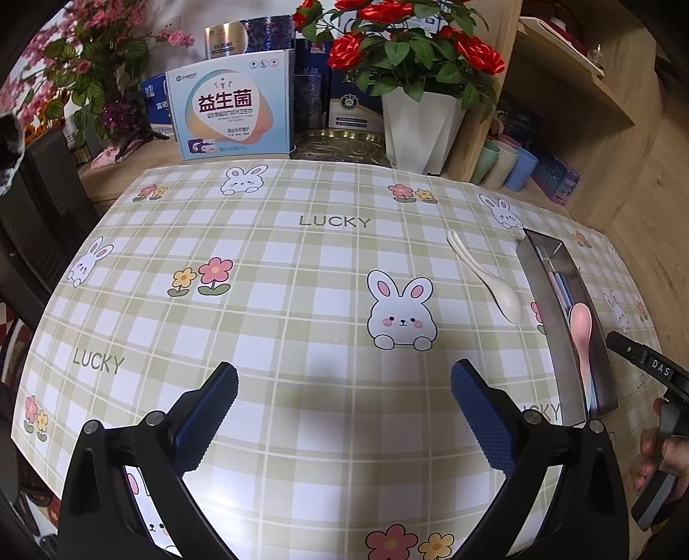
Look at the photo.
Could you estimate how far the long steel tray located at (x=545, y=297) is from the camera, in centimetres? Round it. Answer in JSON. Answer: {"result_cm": 26}
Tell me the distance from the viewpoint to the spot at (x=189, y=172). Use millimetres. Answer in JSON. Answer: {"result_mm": 409}
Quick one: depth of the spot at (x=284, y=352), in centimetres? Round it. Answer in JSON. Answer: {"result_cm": 23}
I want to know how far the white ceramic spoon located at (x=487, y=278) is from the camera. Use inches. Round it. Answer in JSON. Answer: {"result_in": 11}
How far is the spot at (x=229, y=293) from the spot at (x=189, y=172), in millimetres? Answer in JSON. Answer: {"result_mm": 323}
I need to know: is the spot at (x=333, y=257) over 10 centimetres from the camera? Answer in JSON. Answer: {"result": true}
